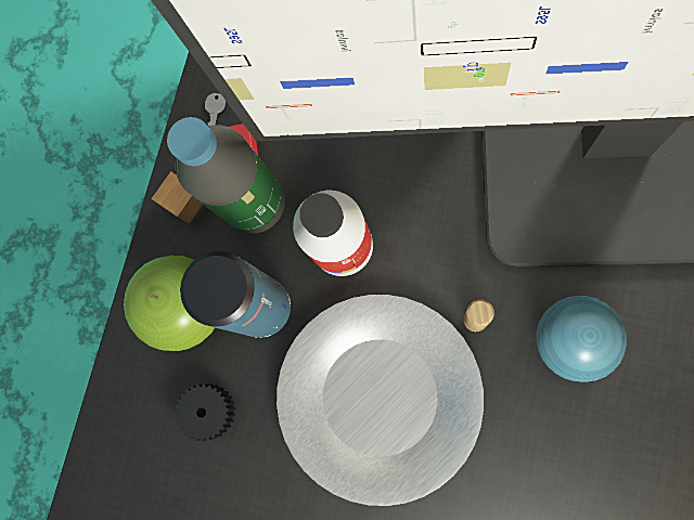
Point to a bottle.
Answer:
(333,232)

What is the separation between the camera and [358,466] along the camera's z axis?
568 mm

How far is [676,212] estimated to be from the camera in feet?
1.872

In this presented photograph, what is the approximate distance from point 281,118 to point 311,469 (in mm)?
285

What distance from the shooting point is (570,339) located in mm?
512

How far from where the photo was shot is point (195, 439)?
0.576m

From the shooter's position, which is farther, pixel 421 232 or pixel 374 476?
pixel 421 232

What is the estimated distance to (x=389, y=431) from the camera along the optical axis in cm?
57.5

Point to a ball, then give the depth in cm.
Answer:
(581, 338), 50.9 cm

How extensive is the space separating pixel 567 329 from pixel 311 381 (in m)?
0.212

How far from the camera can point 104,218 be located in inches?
56.50

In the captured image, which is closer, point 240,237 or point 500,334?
point 500,334

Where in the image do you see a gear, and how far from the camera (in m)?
(196, 415), 0.579 m

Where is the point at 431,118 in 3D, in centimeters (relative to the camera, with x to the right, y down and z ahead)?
(5.7, -9.6, 46.9)

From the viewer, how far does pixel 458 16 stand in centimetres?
33.8

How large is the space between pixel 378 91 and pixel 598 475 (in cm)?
35.2

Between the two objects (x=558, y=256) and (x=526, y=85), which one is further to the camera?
(x=558, y=256)

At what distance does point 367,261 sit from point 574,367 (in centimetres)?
19.1

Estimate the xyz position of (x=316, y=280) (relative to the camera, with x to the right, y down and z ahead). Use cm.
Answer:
(-2.7, 1.8, 60.8)

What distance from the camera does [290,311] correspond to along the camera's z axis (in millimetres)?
600
